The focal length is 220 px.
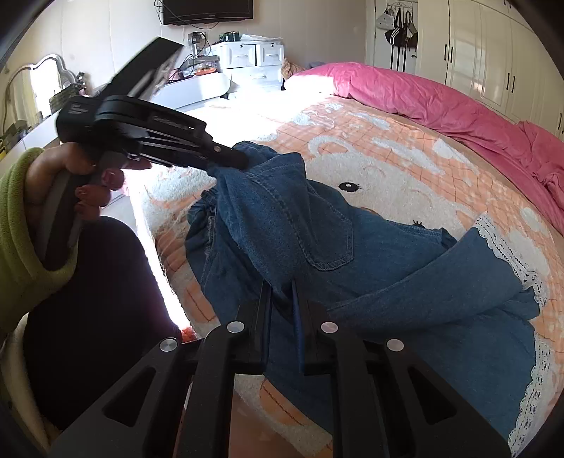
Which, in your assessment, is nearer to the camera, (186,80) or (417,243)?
(417,243)

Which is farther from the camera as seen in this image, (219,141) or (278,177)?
(219,141)

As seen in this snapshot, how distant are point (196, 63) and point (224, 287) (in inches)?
61.48

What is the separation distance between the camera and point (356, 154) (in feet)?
1.203

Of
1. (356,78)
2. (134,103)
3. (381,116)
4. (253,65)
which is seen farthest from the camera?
(253,65)

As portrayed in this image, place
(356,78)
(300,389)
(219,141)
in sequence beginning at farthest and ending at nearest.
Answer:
(356,78) → (219,141) → (300,389)

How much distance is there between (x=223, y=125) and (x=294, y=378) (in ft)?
1.783

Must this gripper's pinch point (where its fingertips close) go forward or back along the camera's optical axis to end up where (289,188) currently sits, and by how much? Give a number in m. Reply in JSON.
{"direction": "forward", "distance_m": 0.033}

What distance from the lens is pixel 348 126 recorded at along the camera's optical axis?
481mm

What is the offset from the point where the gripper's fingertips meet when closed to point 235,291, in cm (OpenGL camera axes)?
(-3.6, -1.1, -3.7)

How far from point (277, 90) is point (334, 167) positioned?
1.571 m

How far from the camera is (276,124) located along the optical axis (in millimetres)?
474

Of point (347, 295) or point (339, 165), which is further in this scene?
point (339, 165)

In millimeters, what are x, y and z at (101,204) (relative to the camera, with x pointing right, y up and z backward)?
(-148, 23, -133)

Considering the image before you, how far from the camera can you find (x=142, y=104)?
10.1cm

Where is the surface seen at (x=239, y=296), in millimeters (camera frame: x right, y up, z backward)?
(-32, -51, -165)

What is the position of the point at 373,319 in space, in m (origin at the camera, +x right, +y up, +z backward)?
(0.066, -0.062, -0.135)

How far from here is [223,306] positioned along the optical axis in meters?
0.165

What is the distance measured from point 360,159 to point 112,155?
36.8cm

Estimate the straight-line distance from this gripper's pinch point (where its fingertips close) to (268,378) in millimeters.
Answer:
69

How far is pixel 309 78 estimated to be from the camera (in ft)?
2.779

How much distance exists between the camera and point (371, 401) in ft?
0.132

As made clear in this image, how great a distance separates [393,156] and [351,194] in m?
0.183

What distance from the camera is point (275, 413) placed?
126mm

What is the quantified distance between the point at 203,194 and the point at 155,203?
12.2cm

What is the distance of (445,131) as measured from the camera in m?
0.560

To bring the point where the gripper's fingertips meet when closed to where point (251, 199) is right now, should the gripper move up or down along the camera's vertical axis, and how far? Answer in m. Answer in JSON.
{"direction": "up", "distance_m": 0.059}
